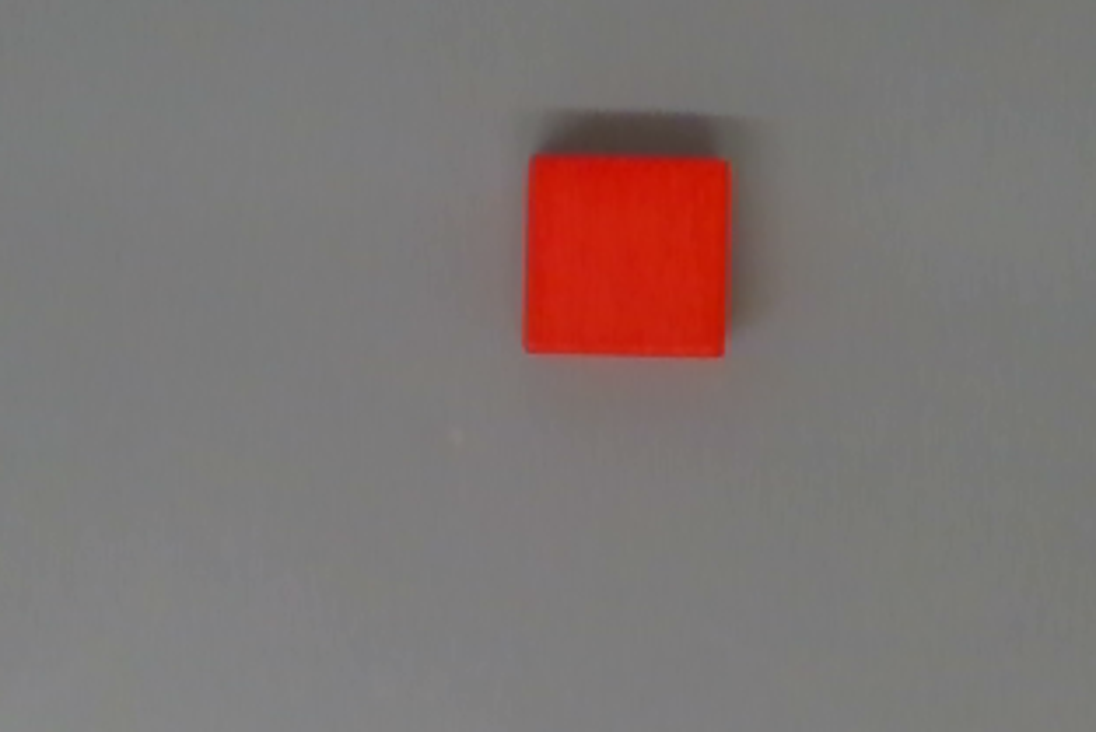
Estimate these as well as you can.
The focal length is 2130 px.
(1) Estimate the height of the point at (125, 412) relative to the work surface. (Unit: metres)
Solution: 0.000
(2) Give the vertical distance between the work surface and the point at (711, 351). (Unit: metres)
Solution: 0.019
